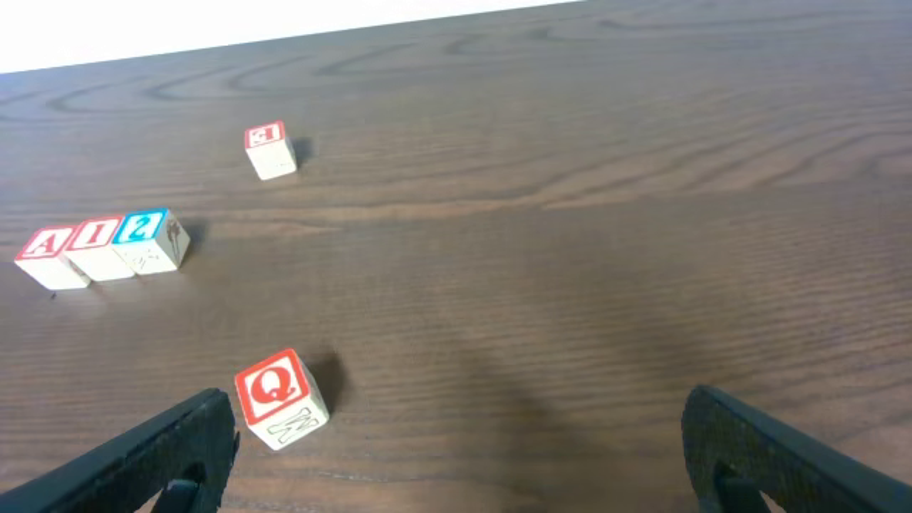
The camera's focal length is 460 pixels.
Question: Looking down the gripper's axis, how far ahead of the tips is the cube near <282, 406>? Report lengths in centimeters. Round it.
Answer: Looks like 9 centimeters.

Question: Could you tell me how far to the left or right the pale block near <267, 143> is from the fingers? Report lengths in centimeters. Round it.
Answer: Estimate: 14 centimeters left.

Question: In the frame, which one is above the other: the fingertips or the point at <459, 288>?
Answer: In the frame, the point at <459, 288> is above the fingertips.

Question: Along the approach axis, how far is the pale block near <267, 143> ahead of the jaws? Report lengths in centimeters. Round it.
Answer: Around 28 centimeters forward.

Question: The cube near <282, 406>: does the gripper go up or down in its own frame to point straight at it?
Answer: Go down.

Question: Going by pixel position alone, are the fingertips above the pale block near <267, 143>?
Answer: No.

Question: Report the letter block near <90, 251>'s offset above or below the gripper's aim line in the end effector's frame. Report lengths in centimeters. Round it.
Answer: Go 5 centimeters down.

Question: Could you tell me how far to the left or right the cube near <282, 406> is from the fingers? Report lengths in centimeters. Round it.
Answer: Estimate: 8 centimeters left.

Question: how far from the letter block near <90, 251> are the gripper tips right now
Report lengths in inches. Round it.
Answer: About 12 inches straight-line.

